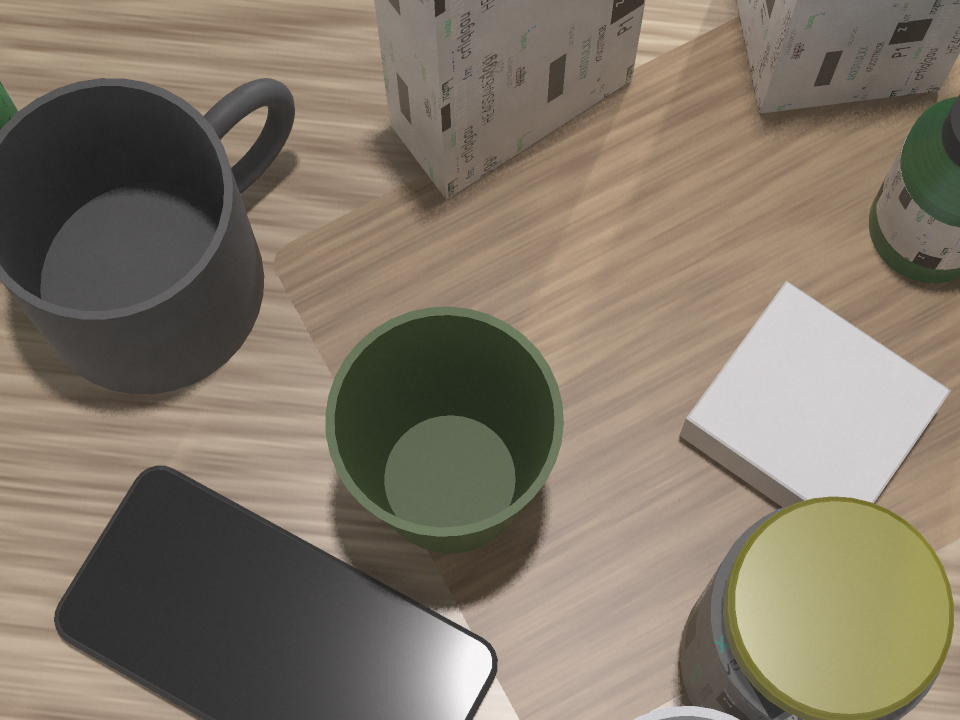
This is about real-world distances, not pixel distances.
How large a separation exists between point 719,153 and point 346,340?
6.45 inches

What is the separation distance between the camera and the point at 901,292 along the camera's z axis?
0.686 metres

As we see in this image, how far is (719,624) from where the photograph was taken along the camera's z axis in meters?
0.547

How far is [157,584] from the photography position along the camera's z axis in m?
0.646

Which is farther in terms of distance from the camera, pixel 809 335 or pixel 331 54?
pixel 331 54

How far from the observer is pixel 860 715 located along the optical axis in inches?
20.55

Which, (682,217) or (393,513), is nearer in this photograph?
(393,513)

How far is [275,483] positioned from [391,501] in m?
0.044

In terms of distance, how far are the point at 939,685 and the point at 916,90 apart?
23.2cm

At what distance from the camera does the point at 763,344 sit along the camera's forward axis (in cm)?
65.4

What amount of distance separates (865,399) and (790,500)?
4.5cm

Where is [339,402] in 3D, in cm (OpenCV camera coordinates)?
(-4.6, 1.4, 58.9)

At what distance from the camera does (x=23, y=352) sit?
2.236 ft

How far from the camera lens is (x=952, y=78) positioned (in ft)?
2.340

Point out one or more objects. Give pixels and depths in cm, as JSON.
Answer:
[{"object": "phone", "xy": [259, 618], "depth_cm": 64.2}, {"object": "cup", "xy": [444, 425], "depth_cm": 66.7}]

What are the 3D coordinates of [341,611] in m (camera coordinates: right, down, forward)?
(-0.050, 0.090, 0.643)

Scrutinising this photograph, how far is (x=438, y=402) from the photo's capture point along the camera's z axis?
0.657 m
